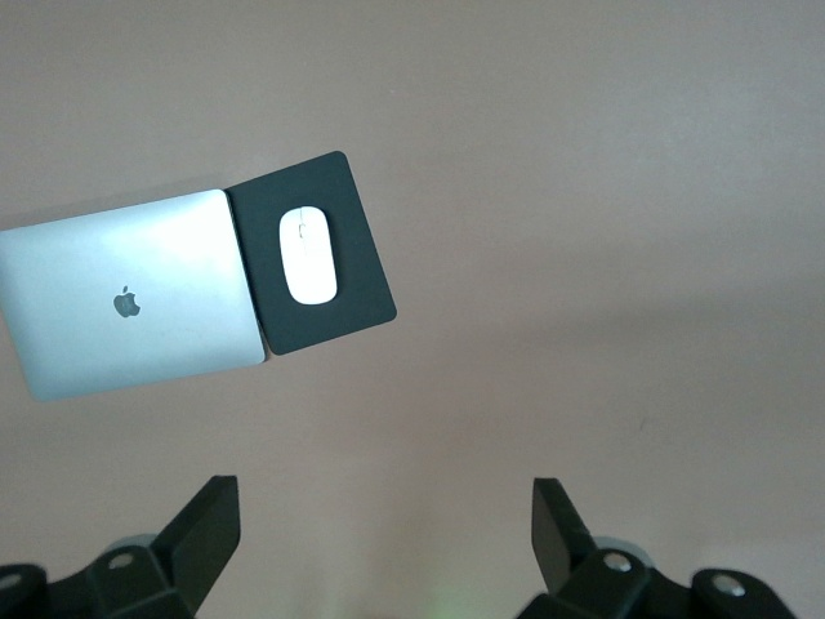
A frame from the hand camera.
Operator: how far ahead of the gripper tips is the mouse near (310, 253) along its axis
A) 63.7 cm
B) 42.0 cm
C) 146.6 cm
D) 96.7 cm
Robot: B
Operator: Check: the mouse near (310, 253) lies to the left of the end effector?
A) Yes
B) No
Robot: A
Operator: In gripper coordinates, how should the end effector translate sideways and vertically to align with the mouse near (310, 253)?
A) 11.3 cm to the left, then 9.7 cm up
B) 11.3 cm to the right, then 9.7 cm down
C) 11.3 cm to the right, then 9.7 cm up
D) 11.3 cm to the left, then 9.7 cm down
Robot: A
